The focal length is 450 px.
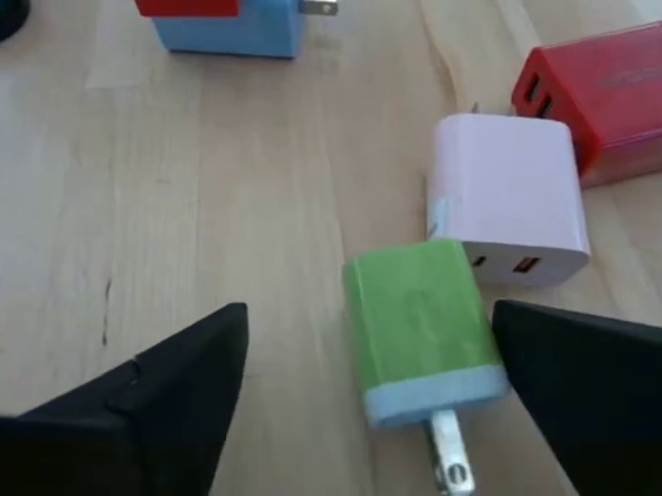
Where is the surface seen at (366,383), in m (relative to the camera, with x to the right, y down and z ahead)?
(0.008, 0.030, 0.099)

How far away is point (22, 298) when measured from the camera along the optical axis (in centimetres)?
13.8

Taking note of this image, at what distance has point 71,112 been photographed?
0.563 ft

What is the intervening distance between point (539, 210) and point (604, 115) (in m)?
0.042

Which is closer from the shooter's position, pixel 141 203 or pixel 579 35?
pixel 141 203

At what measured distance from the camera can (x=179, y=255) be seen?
14.4cm

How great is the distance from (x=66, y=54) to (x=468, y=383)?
0.656 feet

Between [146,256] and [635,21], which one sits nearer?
[146,256]

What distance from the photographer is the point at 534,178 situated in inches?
4.84

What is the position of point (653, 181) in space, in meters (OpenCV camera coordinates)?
(0.112, -0.023, 0.152)

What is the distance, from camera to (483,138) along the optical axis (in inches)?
5.09

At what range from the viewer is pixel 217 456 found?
0.086m

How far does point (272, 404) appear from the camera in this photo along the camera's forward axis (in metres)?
0.123

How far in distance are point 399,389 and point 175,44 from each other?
157 mm

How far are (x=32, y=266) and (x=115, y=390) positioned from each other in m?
0.104

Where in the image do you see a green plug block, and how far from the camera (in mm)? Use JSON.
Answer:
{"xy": [419, 331], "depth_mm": 101}

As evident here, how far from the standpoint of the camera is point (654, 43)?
0.469 feet

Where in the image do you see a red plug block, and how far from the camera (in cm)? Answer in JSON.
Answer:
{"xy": [626, 97], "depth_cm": 13.5}

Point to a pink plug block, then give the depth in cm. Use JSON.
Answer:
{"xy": [509, 200], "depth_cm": 12.0}

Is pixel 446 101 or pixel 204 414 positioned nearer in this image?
pixel 204 414
